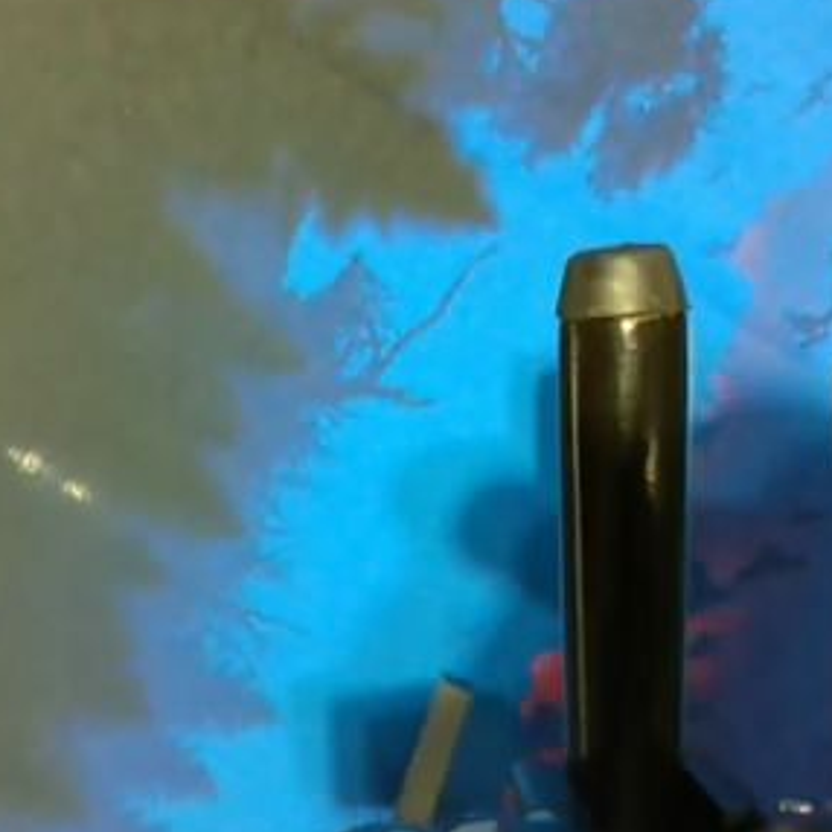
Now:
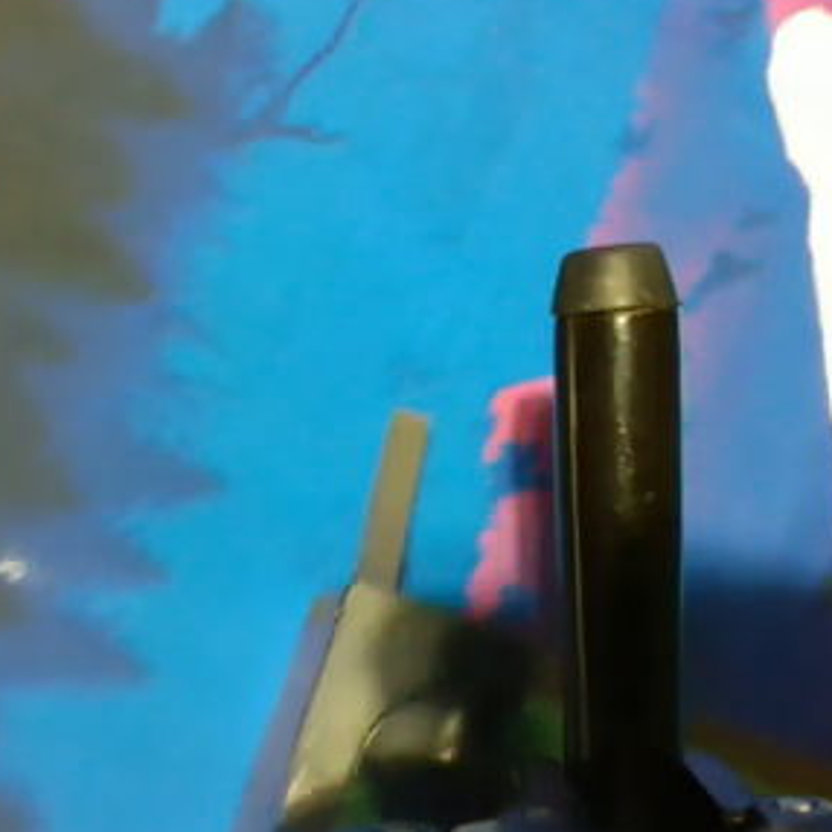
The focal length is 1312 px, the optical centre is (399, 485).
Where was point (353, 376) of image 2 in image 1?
[411, 626]
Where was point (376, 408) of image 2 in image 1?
[429, 657]
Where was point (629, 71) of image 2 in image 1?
[708, 364]
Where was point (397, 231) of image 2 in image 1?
[470, 495]
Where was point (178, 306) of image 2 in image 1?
[262, 547]
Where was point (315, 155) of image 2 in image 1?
[404, 418]
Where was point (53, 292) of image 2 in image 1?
[151, 524]
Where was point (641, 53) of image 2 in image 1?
[721, 349]
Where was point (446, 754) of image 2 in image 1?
out of view
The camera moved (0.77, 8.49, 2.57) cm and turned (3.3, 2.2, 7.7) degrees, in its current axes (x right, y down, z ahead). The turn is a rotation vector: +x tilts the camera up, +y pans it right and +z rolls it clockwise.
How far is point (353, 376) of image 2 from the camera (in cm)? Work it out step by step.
Match in image 1: (411, 626)
Lens distortion: small
With the camera's turn undone = (411, 626) rotated by (-3.3, -2.2, -7.7) degrees = (385, 703)
Shift in y = 703 - 376 = 327 px
Pixels from centre = 703 - 485 = 218 px
Depth = (focal length * move down - pixels from centre * move ahead) / shift = (1312 * 8.49 - 218 * 2.57) / 327 = (11138.88 - 560.26) / 327 = 10578.62 / 327 = 32.4 cm
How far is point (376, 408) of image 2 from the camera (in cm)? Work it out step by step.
Match in image 1: (429, 657)
Lens distortion: small
With the camera's turn undone = (429, 657) rotated by (-3.3, -2.2, -7.7) degrees = (407, 732)
Shift in y = 732 - 408 = 324 px
Pixels from centre = 732 - 485 = 247 px
Depth = (focal length * move down - pixels from centre * move ahead) / shift = (1312 * 8.49 - 247 * 2.57) / 324 = (11138.88 - 634.79) / 324 = 10504.09 / 324 = 32.4 cm
